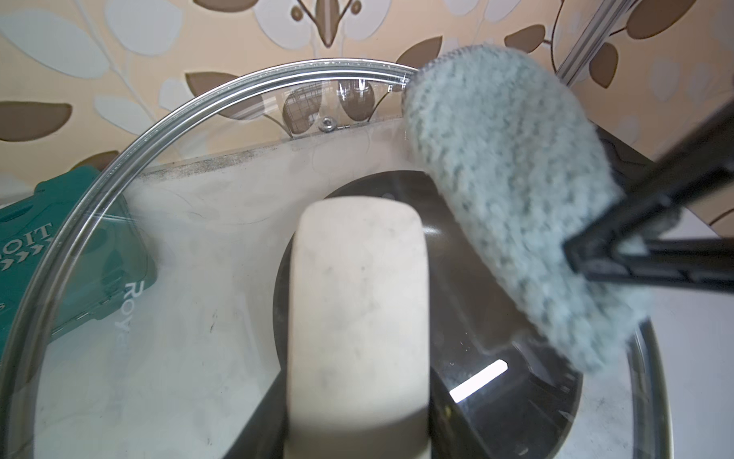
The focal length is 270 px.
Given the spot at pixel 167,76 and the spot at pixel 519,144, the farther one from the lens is the spot at pixel 167,76.
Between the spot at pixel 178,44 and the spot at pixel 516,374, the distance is 56.6 cm.
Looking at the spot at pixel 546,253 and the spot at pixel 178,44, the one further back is the spot at pixel 178,44.
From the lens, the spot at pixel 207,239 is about 38.2 cm away.
